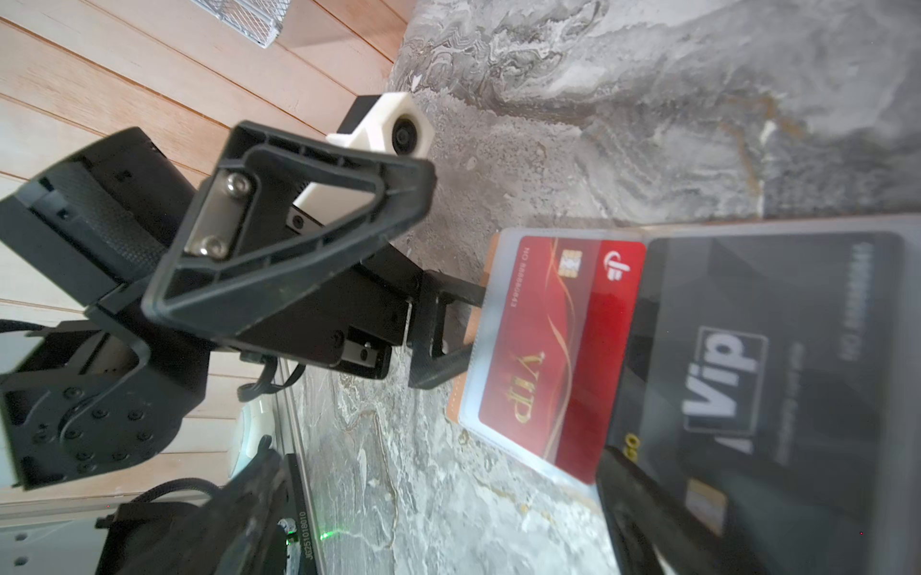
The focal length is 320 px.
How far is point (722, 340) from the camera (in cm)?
9.7
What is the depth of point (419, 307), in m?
0.194
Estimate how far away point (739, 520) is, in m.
0.085
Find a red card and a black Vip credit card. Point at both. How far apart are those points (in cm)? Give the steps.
Red card: at (571, 300), depth: about 13.6 cm
Black Vip credit card: at (749, 404), depth: about 8.9 cm
Gap across the image: about 3.9 cm
Depth gap = 13.6 - 8.9 = 4.7 cm
Distance = sqrt(gap across the image^2 + depth gap^2) = sqrt(3.9^2 + 4.7^2) = 6.1 cm
